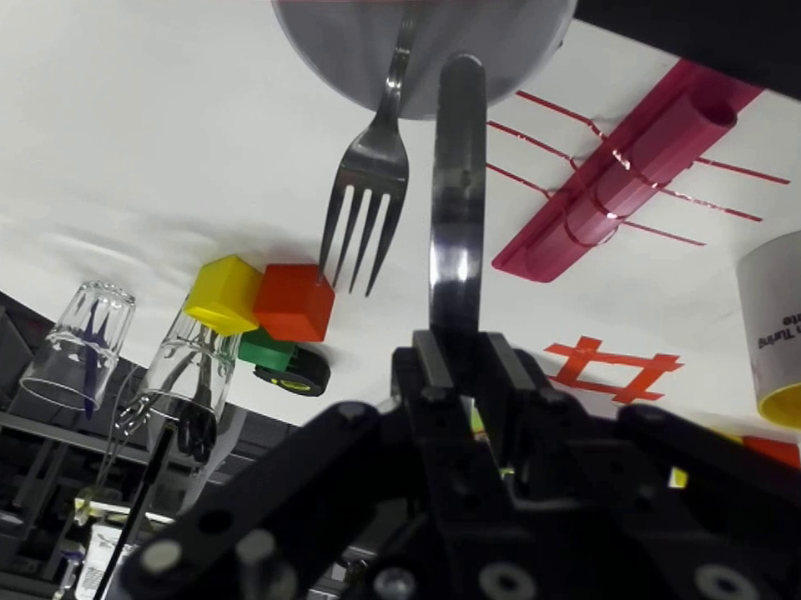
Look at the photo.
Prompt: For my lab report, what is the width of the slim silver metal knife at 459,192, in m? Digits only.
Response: 0.015

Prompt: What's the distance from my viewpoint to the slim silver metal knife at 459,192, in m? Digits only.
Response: 0.161

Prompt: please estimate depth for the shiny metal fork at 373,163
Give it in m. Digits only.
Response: 0.198

